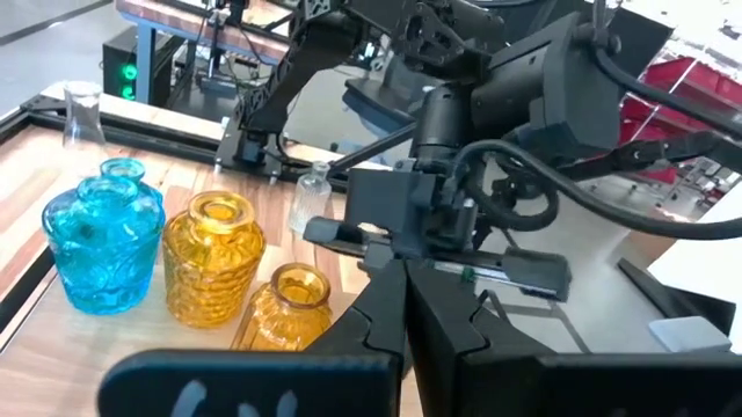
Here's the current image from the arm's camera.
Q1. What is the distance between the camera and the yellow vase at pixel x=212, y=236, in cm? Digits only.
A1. 26.9

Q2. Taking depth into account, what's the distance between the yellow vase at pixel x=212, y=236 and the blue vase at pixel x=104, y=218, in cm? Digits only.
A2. 6.8

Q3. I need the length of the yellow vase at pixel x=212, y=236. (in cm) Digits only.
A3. 10.6

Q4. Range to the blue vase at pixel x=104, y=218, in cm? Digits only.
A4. 24.8

